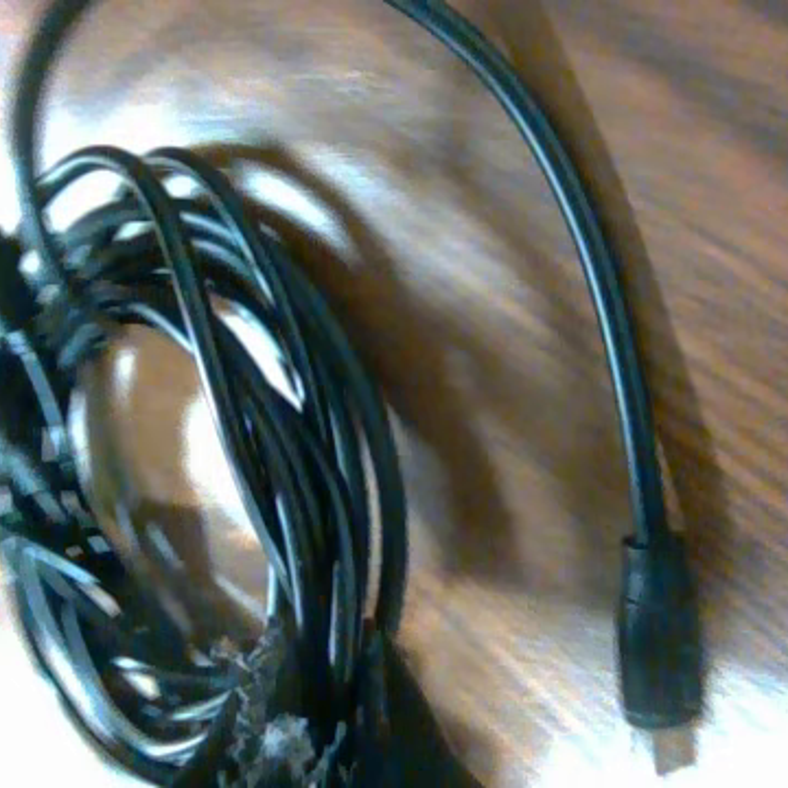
<question>quick one: wrist camera frame, up or down for the fingers to point at the plug at [657, 620]</question>
<answer>Up</answer>
<question>Estimate how far the plug at [657, 620] sits to the left or right of the gripper tips. I need it in mm.</question>
<answer>Right by 35 mm</answer>
<question>At what distance from the camera does the plug at [657, 620] appear? I need it in mm.</question>
<answer>79 mm</answer>
